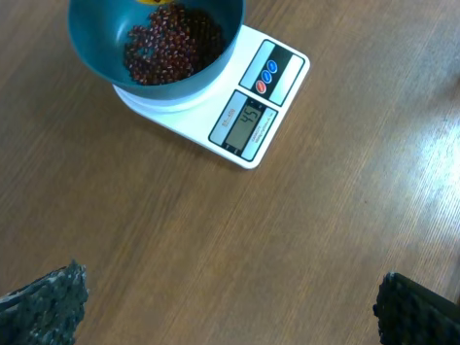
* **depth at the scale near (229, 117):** 354 mm
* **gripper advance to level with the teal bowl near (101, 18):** 300 mm
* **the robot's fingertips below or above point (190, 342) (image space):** above
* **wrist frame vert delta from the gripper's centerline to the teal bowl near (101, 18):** 75 mm up
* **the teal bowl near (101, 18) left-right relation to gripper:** left
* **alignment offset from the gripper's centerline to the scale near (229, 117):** 9 mm to the left, then 25 mm down
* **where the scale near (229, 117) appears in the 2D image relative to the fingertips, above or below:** above
